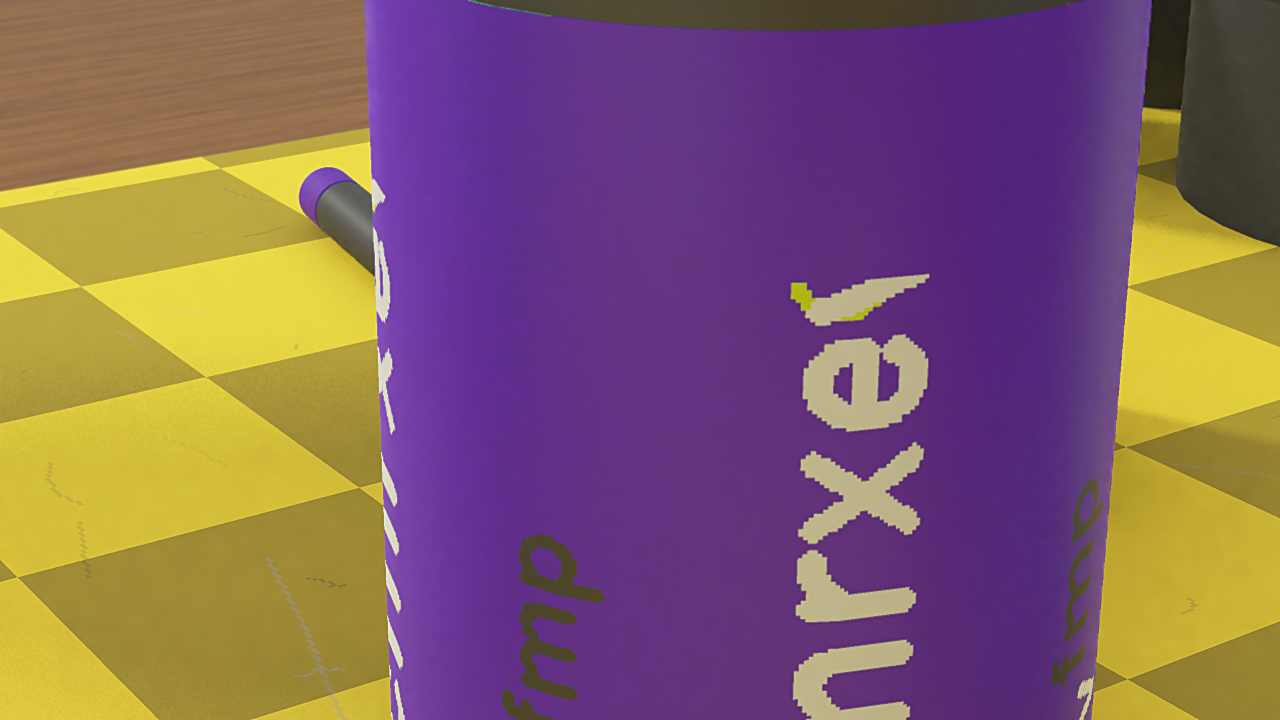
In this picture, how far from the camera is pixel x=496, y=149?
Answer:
18.6 centimetres
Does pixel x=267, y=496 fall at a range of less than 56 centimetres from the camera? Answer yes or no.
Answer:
Yes
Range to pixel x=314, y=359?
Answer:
35.2 centimetres
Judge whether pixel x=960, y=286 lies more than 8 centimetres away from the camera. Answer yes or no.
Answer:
Yes
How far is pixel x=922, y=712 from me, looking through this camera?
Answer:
19.9 centimetres
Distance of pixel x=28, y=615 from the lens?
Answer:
27.7 centimetres
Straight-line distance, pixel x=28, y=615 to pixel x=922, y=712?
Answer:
12.2 centimetres
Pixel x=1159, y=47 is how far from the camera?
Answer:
47.6 centimetres
